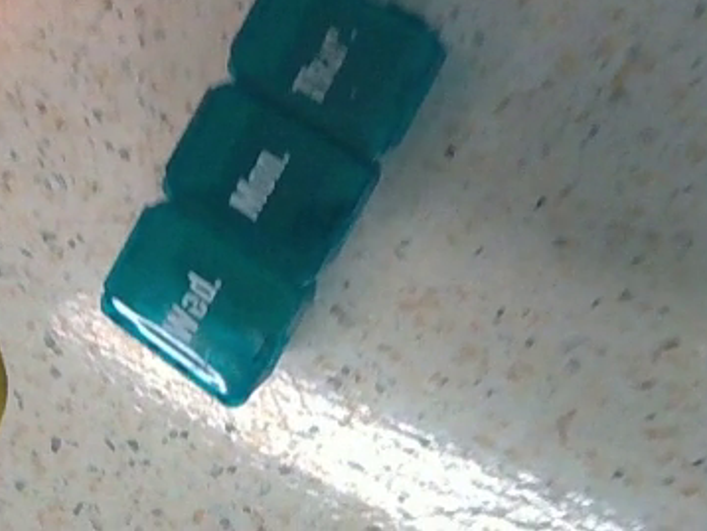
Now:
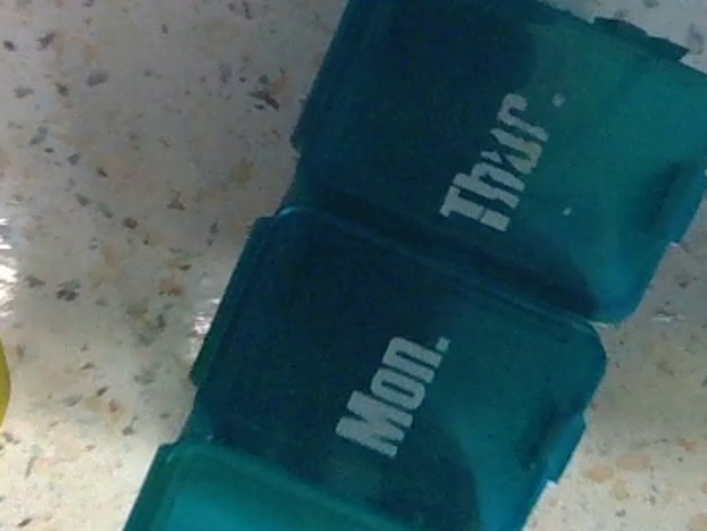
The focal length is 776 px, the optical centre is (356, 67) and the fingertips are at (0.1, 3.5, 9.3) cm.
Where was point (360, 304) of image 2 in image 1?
[247, 142]
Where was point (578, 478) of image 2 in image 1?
[395, 308]
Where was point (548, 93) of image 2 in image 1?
[349, 28]
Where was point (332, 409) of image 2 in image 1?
[228, 188]
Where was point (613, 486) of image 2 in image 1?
[415, 315]
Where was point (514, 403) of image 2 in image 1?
[322, 206]
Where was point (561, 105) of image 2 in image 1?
[355, 35]
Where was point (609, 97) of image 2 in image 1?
[380, 34]
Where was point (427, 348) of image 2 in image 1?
[278, 158]
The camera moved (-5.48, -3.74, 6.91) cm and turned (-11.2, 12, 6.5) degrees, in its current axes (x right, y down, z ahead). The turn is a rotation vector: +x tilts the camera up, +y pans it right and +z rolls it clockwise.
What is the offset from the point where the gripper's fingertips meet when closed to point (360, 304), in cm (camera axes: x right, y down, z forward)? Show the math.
Same point in image 1: (247, 142)
Lens distortion: small
Without the rotation = (247, 142) rotated by (11.2, -12, -6.5) degrees = (75, 12)
Disparity in y = 12 - 304 = -292 px
Pixels from centre = 12 - 67 = -55 px
Depth = (focal length * move down - pixels from centre * move ahead) / disparity = (776 * (-3.74) - (-55) * 6.91) / (-292) = (-2902.24 - (-380.05)) / (-292) = -2522.19 / (-292) = 8.6 cm
Right of the camera = (x - centre x) * depth / focal length = (360 - 356) * 8.6 / 776 = 0.0 cm
Down from the camera = (y - centre y) * depth / focal length = (304 - 67) * 8.6 / 776 = 2.6 cm
From the fingertips = (right, down, depth) - fingertips = (0.0, 2.6, 8.6) - (0.1, 3.5, 9.3) = (-0.1, -0.9, -0.7) cm
Is that point where the fingertips would close? maybe
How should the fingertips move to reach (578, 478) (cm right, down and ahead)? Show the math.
Same point in image 1: (395, 308)
Lens distortion: small
Without the rotation = (395, 308) rotated by (11.2, -12, -6.5) degrees = (251, 154)
Disparity in x = 251 - 578 = -327 px
Pixels from centre = 251 - 356 = -105 px
Depth = (focal length * move right - pixels from centre * move ahead) / disparity = (776 * (-5.48) - (-105) * 6.91) / (-327) = (-4252.48 - (-725.55)) / (-327) = -3526.93 / (-327) = 10.8 cm
Right of the camera = (x - centre x) * depth / focal length = (578 - 356) * 10.8 / 776 = 3.1 cm
Down from the camera = (y - centre y) * depth / focal length = (478 - 67) * 10.8 / 776 = 5.7 cm
From the fingertips = (right, down, depth) - fingertips = (3.1, 5.7, 10.8) - (0.1, 3.5, 9.3) = (3.0, 2.2, 1.5) cm
Is that point where the fingertips would close? no
